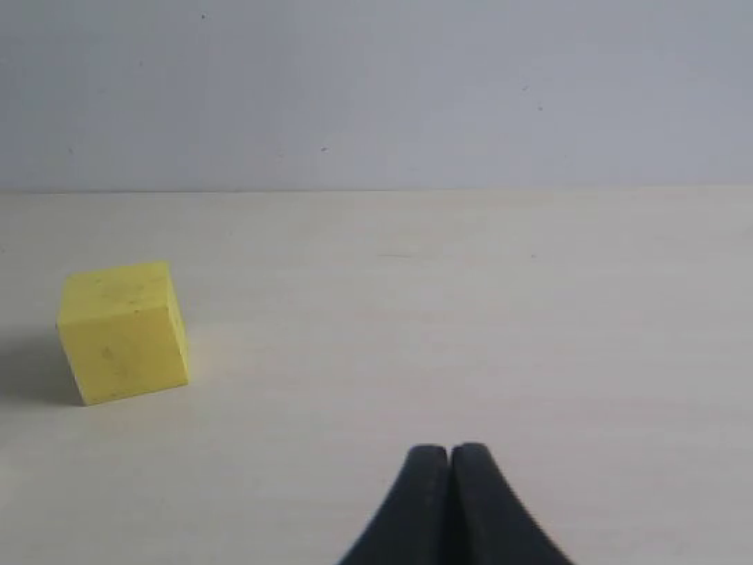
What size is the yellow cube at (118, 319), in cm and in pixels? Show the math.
Actual size ≈ 8.0 cm
Endpoints: (108, 269), (134, 394)
Apparent size = √((134 - 108)² + (394 - 269)²) = 128 px
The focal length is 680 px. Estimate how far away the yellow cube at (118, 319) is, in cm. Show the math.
Distance from the camera = focal length × actual size / apparent size = 680 × 8.0 / 128 = 42.5 cm
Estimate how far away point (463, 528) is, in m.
0.091
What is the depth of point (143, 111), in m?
0.650
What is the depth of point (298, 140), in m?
0.665
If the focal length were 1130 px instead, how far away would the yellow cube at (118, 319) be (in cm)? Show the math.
Distance from the camera = focal length × actual size / apparent size = 1130 × 8.0 / 128 = 70.6 cm
